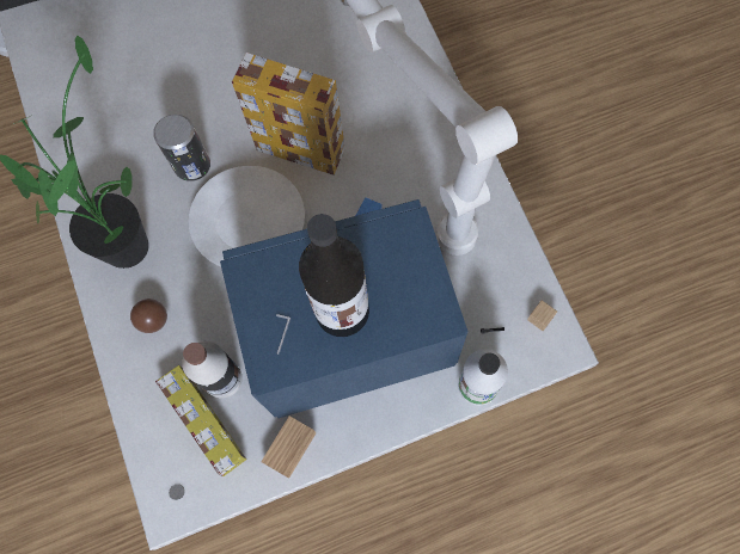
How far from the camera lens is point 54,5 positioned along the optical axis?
4.918 feet

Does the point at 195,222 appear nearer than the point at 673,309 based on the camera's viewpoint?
Yes

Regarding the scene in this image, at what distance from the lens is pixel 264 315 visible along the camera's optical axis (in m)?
1.066

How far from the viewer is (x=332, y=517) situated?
175.7 centimetres

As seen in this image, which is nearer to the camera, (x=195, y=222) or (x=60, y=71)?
(x=195, y=222)

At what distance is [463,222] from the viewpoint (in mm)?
1198

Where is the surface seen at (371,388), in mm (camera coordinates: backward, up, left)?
(-1208, -180, -3)

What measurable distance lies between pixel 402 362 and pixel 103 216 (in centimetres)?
54.1

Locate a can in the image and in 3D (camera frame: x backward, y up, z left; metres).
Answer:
(182, 147), at (-1.253, 0.212, 0.305)

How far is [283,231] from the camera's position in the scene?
4.320 ft

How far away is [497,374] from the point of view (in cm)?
108.3

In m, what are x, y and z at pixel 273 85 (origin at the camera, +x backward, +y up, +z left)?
(-1.171, 0.295, 0.148)

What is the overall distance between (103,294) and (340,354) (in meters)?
0.485

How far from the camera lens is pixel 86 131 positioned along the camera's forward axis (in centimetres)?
140.4

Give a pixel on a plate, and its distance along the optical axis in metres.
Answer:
(243, 210), 1.337 metres

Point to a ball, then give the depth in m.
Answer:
[148,315], 1.226 m

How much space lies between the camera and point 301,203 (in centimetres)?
132.3

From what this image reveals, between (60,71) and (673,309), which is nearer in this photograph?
(60,71)

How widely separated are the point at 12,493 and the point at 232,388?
0.916 metres

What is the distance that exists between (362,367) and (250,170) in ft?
1.573

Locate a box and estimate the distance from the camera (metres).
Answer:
[291,112], 1.198 metres
